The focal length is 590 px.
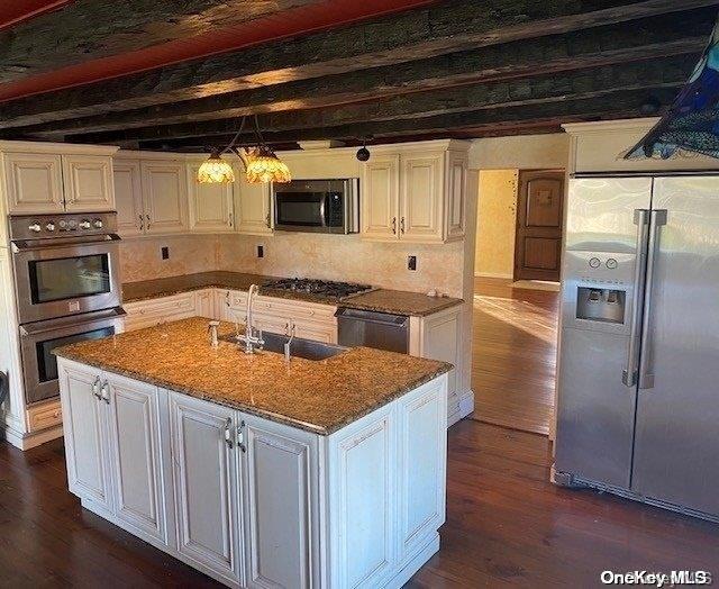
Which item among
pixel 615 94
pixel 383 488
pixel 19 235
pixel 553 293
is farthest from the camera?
pixel 553 293

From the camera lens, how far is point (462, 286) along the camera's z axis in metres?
4.72

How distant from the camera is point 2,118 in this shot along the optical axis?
11.0 ft

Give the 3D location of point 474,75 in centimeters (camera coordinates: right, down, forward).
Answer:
(44, -83, 225)

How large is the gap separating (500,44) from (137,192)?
3.98 metres

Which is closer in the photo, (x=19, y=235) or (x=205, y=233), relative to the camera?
(x=19, y=235)

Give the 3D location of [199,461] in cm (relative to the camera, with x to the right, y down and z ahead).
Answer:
(-73, 76, 269)

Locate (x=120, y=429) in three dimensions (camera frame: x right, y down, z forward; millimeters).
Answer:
(-1217, 690, 3018)

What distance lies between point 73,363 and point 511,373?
4205 millimetres

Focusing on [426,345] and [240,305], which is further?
[240,305]

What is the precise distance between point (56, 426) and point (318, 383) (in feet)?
9.16

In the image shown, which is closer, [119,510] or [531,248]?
[119,510]

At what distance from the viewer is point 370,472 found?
2.49 meters

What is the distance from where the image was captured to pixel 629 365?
11.1 feet

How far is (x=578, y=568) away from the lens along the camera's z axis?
291 cm

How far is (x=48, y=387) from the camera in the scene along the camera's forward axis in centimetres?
431

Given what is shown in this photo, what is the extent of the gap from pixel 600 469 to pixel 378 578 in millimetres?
1723

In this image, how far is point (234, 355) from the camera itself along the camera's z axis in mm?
3064

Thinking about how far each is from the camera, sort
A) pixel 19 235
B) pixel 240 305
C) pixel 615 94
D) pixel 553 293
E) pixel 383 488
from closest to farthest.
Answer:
pixel 383 488, pixel 615 94, pixel 19 235, pixel 240 305, pixel 553 293

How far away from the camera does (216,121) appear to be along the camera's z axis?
397 centimetres

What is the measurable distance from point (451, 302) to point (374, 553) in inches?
92.4

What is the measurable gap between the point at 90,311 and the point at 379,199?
7.79ft

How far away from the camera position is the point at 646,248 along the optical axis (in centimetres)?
328
